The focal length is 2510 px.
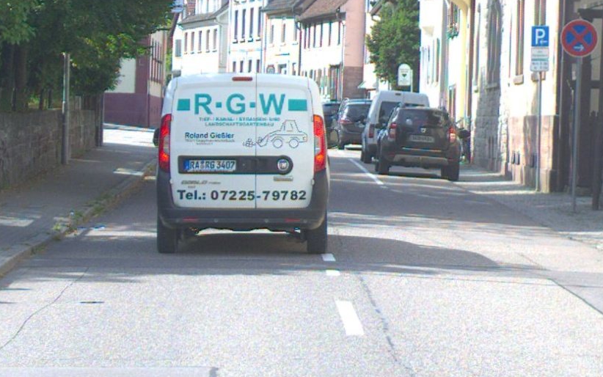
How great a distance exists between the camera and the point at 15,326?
17274 millimetres

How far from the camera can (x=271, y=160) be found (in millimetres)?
24769

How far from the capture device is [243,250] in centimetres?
2597

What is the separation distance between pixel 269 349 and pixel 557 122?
119 ft

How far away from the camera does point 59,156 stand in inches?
1751

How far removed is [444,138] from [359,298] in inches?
1424

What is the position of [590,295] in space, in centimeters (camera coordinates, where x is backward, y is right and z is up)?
(-2142, 246, -90)

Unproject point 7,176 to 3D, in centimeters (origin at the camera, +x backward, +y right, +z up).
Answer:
(-3497, -409, 16)

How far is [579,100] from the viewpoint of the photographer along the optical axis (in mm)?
48848

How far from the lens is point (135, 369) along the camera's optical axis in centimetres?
1462

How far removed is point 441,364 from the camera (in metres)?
15.1

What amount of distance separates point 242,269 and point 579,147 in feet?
85.9

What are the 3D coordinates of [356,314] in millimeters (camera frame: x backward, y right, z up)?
(-18557, 406, -921)

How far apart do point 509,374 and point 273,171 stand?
10.2 m

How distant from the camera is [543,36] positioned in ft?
182

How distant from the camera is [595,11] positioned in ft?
159
